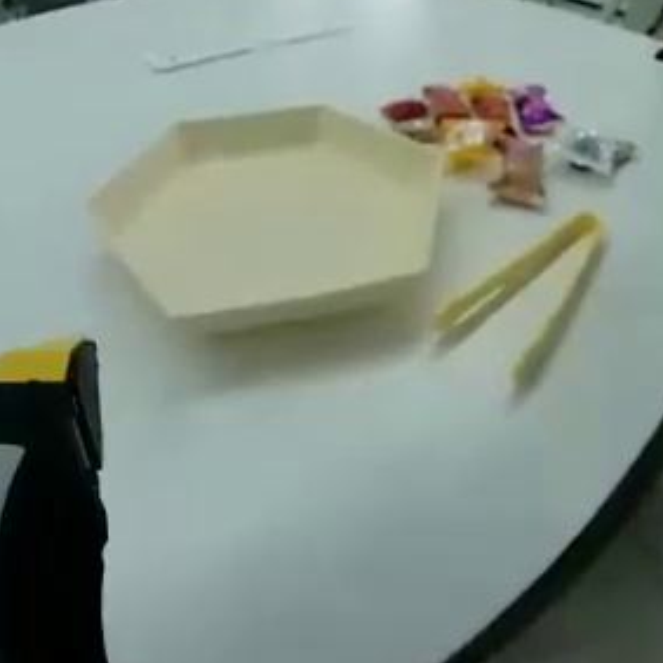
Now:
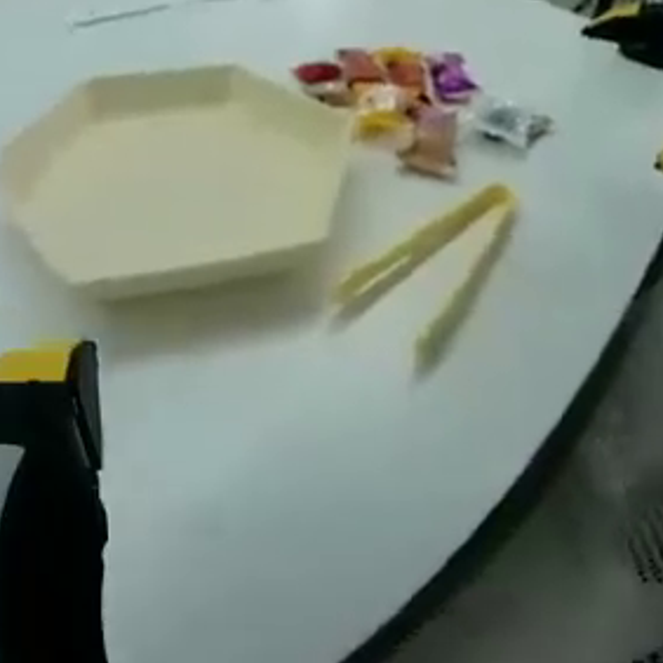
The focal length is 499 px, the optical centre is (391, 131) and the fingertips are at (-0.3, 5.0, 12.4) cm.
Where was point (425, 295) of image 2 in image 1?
[520, 324]
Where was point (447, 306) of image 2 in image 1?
[541, 334]
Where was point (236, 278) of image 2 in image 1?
[336, 310]
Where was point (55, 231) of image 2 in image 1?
[156, 267]
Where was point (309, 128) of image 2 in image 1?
[399, 164]
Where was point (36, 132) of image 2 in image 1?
[128, 177]
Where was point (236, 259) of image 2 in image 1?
[337, 292]
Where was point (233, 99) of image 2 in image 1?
[323, 139]
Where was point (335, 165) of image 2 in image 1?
[428, 200]
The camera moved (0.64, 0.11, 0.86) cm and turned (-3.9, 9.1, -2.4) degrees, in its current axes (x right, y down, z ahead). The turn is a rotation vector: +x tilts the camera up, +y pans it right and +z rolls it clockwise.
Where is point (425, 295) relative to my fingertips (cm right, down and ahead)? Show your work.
Match in image 1: (520, 324)
Lens distortion: too large to triangulate
Estimated depth ≈ 23.8 cm
Right of the camera ≈ 1.7 cm
Down from the camera ≈ 8.2 cm
Offset = (right, down, depth) − fingertips = (1.7, 8.2, 23.8) − (-0.3, 5.0, 12.4) = (2.0, 3.2, 11.4) cm
Is that point where the fingertips would close? no
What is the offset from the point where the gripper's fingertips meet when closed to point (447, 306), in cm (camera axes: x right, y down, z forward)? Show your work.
Match in image 1: (541, 334)
Lens distortion: too large to triangulate
Estimated depth ≈ 23.3 cm
Right of the camera ≈ 2.8 cm
Down from the camera ≈ 8.6 cm
Offset = (right, down, depth) − fingertips = (2.8, 8.6, 23.3) − (-0.3, 5.0, 12.4) = (3.1, 3.6, 10.9) cm
Is that point where the fingertips would close? no
